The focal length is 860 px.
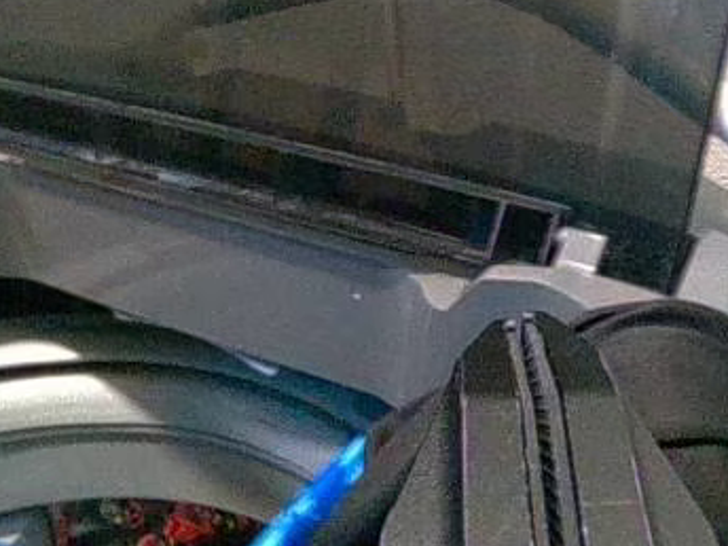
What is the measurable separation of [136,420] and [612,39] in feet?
1.032

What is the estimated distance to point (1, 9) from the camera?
1.376 ft

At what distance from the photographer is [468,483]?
77 mm

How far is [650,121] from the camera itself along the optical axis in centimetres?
28.8

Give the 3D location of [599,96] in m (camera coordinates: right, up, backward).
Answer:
(0.084, 0.063, -0.295)

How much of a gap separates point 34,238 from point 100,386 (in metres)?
0.089

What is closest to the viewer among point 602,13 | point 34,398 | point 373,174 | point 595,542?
point 595,542

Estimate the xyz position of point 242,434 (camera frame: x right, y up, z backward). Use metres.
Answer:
(-0.063, -0.084, -0.455)

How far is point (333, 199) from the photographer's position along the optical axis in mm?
358

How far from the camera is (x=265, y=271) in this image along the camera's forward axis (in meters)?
0.360

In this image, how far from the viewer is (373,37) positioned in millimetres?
338

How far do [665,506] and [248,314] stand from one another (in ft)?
1.006

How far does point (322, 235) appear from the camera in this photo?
1.132ft

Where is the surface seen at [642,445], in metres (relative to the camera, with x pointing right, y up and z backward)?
(0.027, -0.017, -0.081)

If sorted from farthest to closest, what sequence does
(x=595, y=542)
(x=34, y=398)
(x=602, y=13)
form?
1. (x=34, y=398)
2. (x=602, y=13)
3. (x=595, y=542)

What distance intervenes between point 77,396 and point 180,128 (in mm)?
161

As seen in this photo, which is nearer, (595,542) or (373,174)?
(595,542)

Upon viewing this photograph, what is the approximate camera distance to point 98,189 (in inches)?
15.40

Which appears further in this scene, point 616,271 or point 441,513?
point 616,271

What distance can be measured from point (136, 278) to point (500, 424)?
335mm

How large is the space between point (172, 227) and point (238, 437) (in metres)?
0.134

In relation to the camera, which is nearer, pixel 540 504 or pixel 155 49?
pixel 540 504

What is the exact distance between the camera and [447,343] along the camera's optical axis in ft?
1.001
